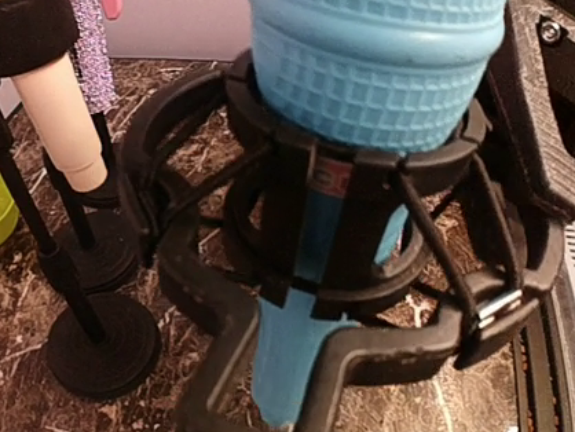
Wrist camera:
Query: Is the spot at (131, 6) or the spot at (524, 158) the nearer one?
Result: the spot at (524, 158)
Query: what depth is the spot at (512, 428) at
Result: approximately 14 in
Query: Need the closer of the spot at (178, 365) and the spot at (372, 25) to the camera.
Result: the spot at (372, 25)
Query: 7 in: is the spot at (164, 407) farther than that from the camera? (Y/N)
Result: Y
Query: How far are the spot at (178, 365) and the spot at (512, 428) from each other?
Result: approximately 12 in
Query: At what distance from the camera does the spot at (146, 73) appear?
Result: approximately 29 in
